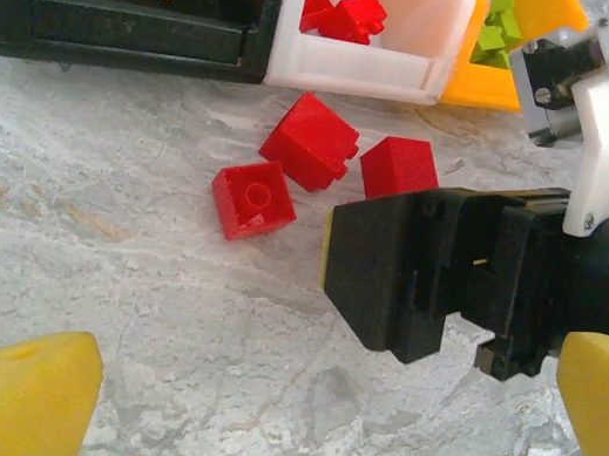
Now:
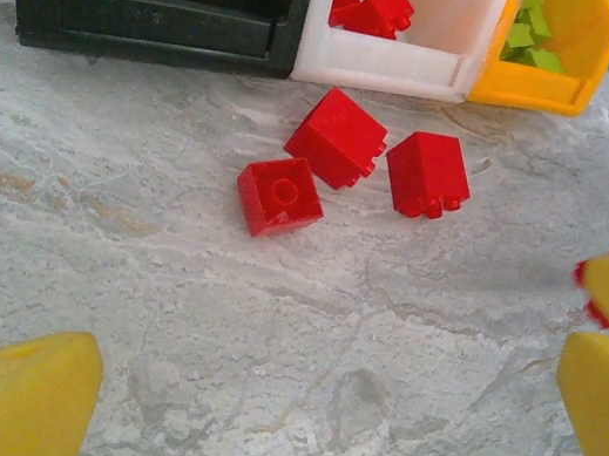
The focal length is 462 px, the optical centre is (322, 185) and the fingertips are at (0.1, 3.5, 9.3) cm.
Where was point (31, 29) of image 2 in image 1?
[1, 39]
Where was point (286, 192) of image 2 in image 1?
[259, 196]
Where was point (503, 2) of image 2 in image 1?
[472, 7]
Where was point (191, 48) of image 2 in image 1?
[164, 56]
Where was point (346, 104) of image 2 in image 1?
[319, 109]
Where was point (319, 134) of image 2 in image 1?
[292, 138]
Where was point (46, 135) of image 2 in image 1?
[19, 143]
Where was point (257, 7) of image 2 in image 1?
[230, 13]
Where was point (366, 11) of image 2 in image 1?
[339, 15]
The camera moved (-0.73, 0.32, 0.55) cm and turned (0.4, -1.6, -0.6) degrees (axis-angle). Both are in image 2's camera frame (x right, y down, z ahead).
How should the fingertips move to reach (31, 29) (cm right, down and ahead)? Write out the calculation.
Same point in image 1: (1, 39)
Lens distortion: small
Corrected for the turn = (1, 39) rotated by (-0.4, 1.6, 0.6) degrees = (22, 42)
Disparity in y = 42 − 29 = 13 px
Pixels from centre = 42 − 185 = -143 px
Depth = (focal length × move down − pixels from centre × move ahead) / disparity = (462 × 0.32 − (-143) × 0.55) / 13 = (147.84 − (-78.65)) / 13 = 226.49 / 13 = 17.4 cm
Right of the camera ≈ -11.1 cm
Down from the camera ≈ -6.0 cm
From the fingertips = (right, down, depth) − fingertips = (-11.1, -6.0, 17.4) − (0.1, 3.5, 9.3) = (-11.2, -9.5, 8.1) cm
Between the fingers? no
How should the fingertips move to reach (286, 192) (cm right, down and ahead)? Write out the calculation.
Same point in image 1: (259, 196)
Lens distortion: small
Corrected for the turn = (259, 196) rotated by (-0.4, 1.6, 0.6) degrees = (272, 199)
Disparity in x = 272 − 286 = -14 px
Pixels from centre = 272 − 322 = -50 px
Depth = (focal length × move right − pixels from centre × move ahead) / disparity = (462 × (-0.73) − (-50) × 0.55) / (-14) = (-337.26 − (-27.5)) / (-14) = -309.76 / (-14) = 22.1 cm
Right of the camera = (x − centre x) × depth / focal length = (286 − 322) × 22.1 / 462 = -1.7 cm
Down from the camera = (y − centre y) × depth / focal length = (192 − 185) × 22.1 / 462 = 0.3 cm
From the fingertips = (right, down, depth) − fingertips = (-1.7, 0.3, 22.1) − (0.1, 3.5, 9.3) = (-1.8, -3.2, 12.8) cm
Between the fingers? no
